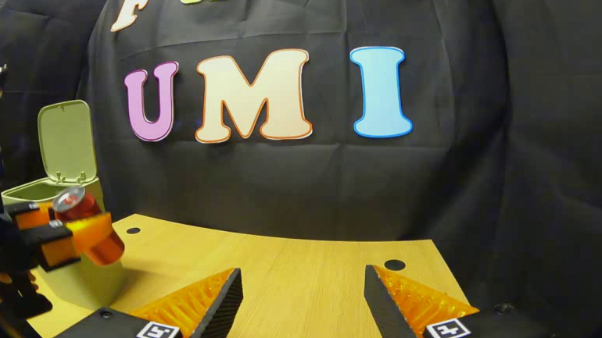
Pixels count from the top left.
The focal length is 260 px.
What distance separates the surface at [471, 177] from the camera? 0.652 meters
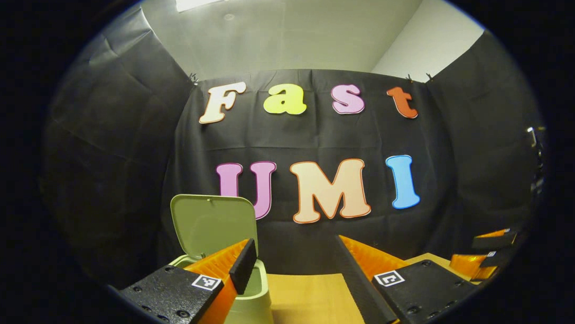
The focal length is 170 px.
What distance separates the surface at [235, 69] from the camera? 1.923 meters
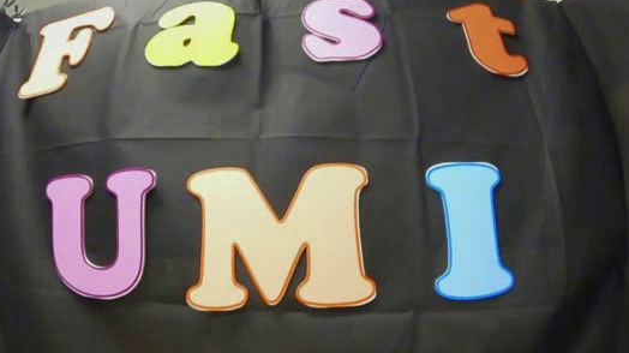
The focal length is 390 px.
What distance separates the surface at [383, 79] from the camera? 0.837 meters
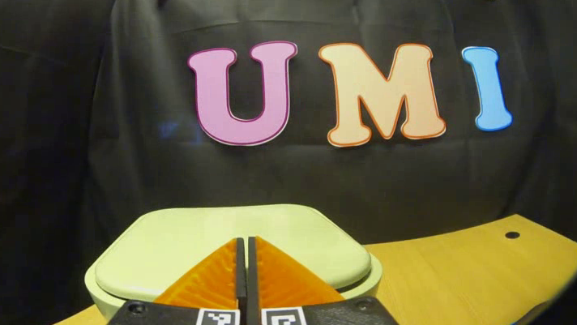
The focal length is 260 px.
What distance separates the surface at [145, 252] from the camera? 0.153 meters
